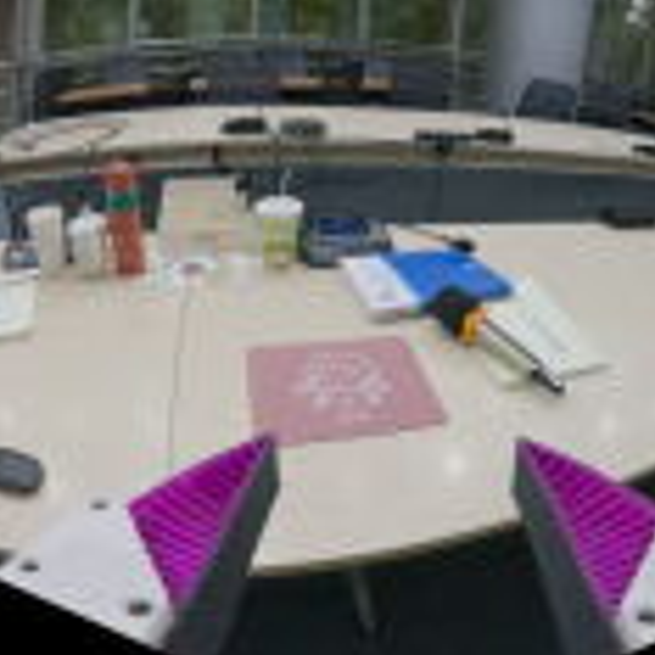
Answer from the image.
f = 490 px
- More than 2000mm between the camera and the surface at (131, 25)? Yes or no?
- yes
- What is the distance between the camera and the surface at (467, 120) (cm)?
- Approximately 260.6cm.
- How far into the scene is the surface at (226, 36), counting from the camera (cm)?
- Close to 469.3cm.
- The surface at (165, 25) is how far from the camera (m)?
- Its depth is about 4.424m.
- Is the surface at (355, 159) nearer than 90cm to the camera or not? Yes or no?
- no
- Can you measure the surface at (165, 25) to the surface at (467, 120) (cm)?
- Somewhere around 383.3cm.
